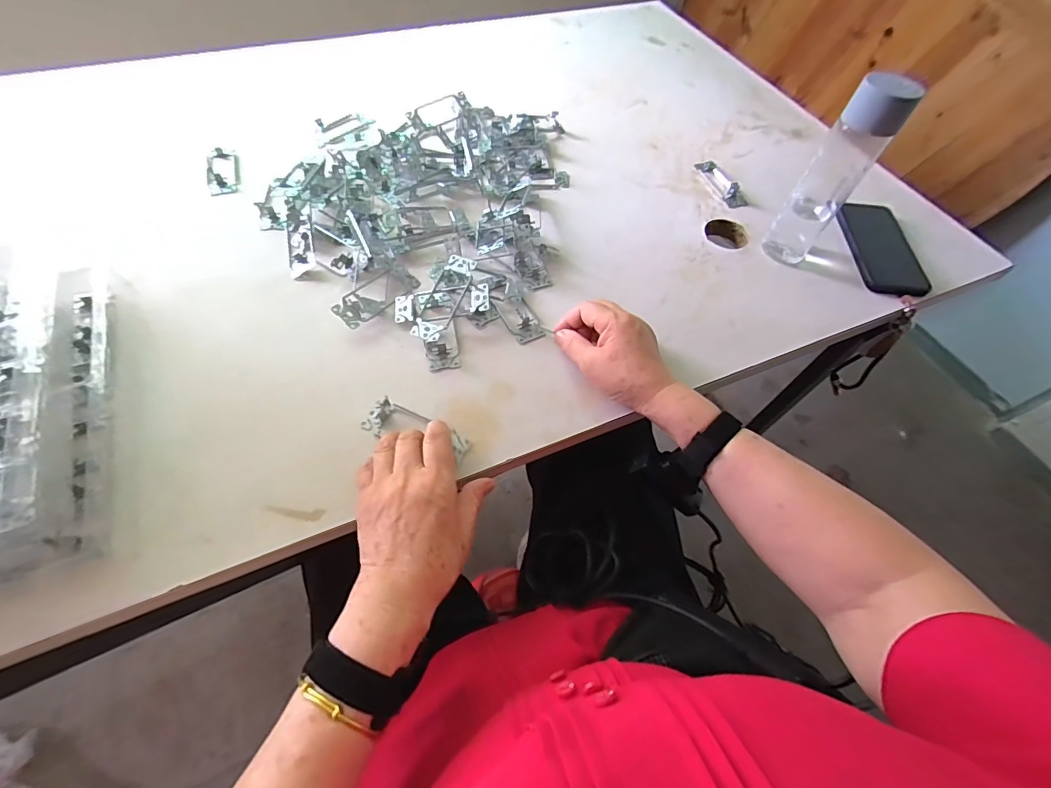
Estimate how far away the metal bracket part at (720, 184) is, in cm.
66.2
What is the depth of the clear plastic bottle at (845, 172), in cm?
52.2
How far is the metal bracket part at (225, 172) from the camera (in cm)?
61.7
